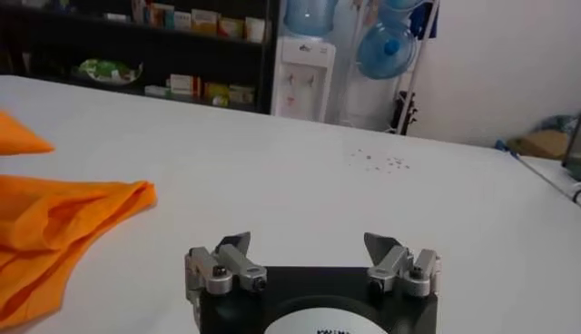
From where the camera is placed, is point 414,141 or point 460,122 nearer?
point 414,141

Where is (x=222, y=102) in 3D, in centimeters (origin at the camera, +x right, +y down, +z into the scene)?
(-41.1, -39.5, 174.1)

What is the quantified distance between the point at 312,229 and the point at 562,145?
201.5 centimetres

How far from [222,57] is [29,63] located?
1158 mm

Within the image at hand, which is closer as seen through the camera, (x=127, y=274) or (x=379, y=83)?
(x=127, y=274)

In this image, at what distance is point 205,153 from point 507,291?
43.5cm

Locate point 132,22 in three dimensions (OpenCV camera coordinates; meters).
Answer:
(-0.906, -0.828, 1.670)

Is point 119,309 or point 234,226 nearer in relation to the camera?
point 119,309

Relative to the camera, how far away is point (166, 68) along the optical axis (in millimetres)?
1890

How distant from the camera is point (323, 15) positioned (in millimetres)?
1461

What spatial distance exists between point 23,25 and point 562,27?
3132mm

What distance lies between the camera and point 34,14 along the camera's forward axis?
1.801 m

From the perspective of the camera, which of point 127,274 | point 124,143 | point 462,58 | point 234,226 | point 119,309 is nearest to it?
point 119,309

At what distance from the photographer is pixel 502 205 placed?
18.25 inches

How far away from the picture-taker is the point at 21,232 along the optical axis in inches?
10.24

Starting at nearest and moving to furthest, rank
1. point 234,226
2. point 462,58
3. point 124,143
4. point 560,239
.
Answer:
point 234,226 < point 560,239 < point 124,143 < point 462,58

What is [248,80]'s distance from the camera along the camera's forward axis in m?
1.874

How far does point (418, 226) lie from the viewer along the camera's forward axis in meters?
0.388

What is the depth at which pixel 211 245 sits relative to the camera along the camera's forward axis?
31.3 cm

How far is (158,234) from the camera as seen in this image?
0.317m

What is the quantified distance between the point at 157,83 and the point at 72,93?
1.391 metres

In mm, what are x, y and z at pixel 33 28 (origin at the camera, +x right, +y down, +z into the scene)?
(-1612, -875, 1849)

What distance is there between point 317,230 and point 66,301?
243 millimetres
